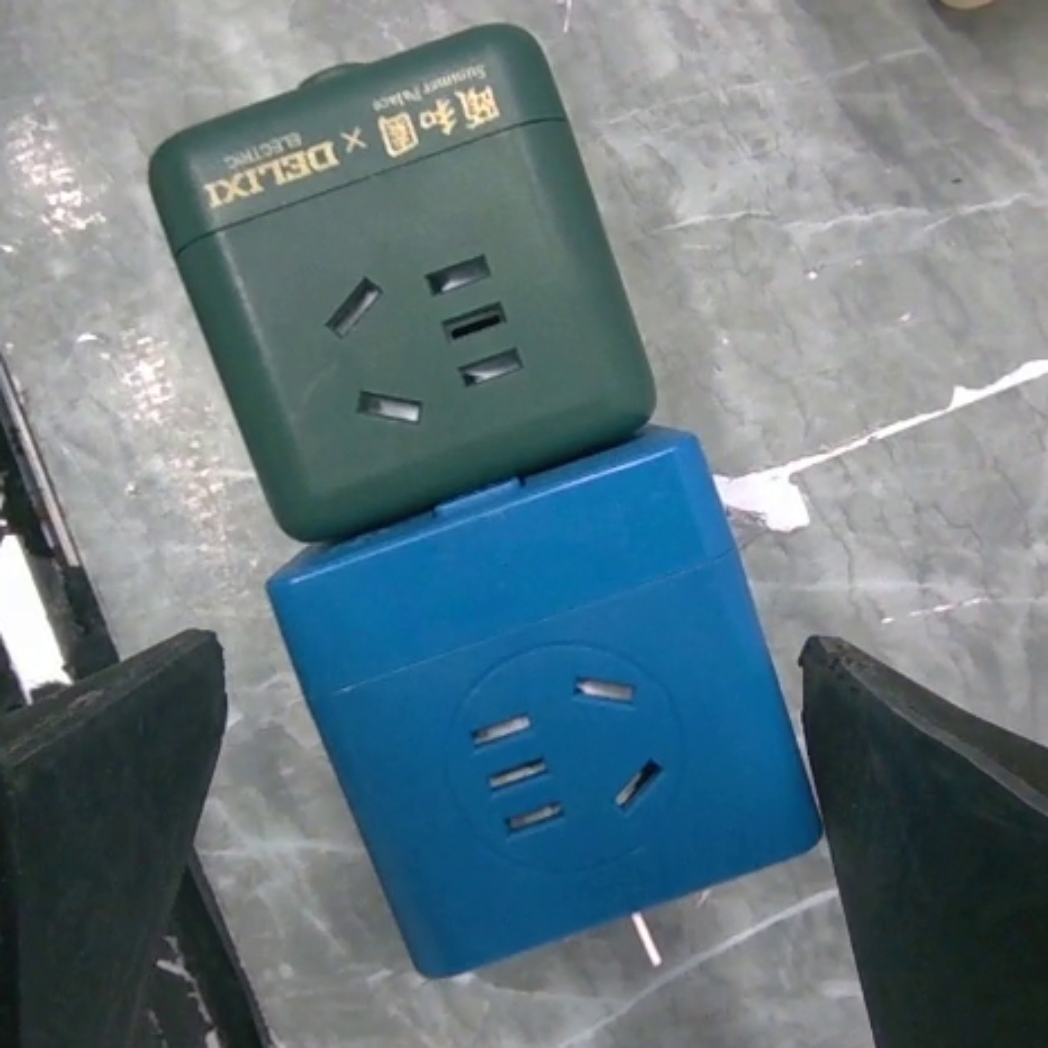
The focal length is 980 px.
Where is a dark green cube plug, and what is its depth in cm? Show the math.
Position in the image: (378, 214)
Opposite edges: (211, 348), (597, 213)
Span in pixels = sqrt((597 - 211)^2 + (348 - 213)^2) = 409 px
Actual span ≈ 5.5 cm
Depth = focal length * actual span / span in pixels = 980 * 5.5 / 409 = 13.2 cm
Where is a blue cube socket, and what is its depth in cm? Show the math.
Position in the image: (525, 639)
Opposite edges: (475, 495), (626, 914)
Span in pixels = sqrt((626 - 475)^2 + (914 - 495)^2) = 445 px
Actual span ≈ 5.9 cm
Depth = focal length * actual span / span in pixels = 980 * 5.9 / 445 = 13.0 cm
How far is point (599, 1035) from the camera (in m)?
0.19
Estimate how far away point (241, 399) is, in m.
0.13
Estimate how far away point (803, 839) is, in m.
0.13
